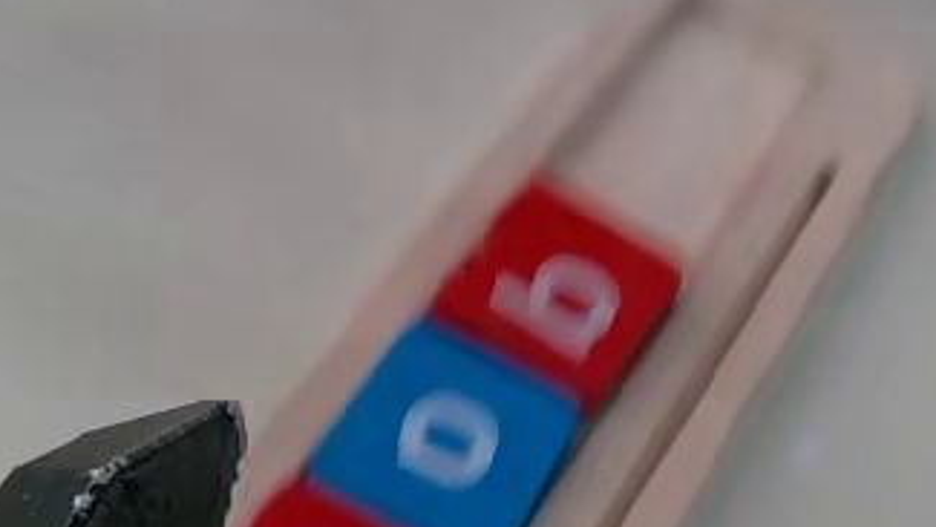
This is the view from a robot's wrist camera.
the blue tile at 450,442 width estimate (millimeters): 30
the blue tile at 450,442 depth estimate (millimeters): 164
